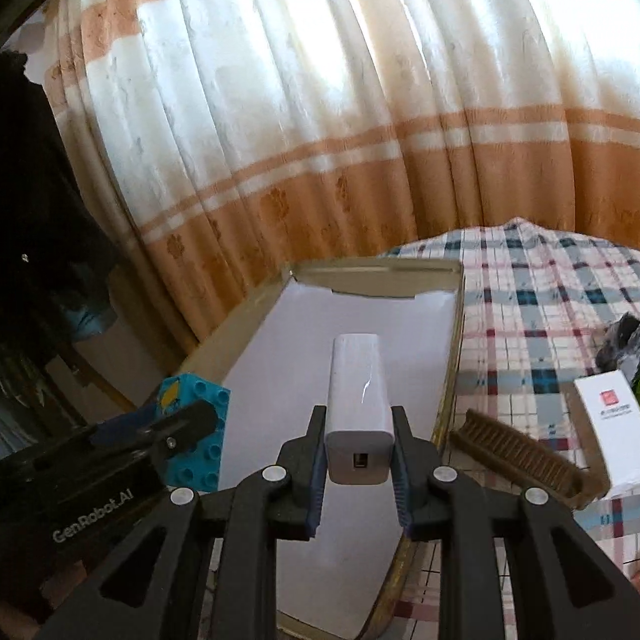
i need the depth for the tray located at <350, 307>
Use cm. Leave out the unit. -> 30.5
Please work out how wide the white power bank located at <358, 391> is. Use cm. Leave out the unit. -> 2.1
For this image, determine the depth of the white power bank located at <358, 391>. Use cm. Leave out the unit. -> 10.3
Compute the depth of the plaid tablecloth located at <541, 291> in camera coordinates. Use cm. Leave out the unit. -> 26.6
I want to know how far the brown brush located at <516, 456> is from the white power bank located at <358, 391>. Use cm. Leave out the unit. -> 10.9
